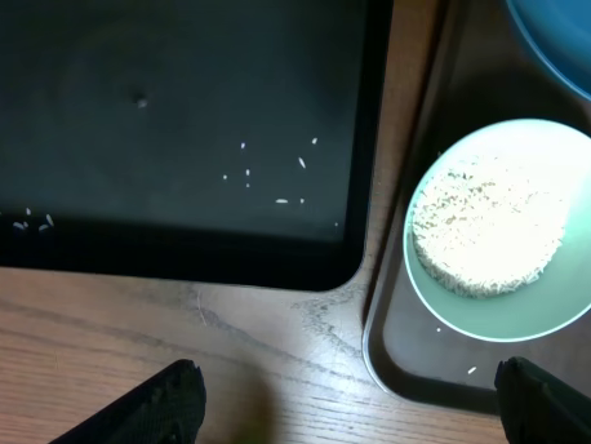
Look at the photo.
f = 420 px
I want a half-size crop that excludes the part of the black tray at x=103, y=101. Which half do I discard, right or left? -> left
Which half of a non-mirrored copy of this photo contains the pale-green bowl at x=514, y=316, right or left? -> right
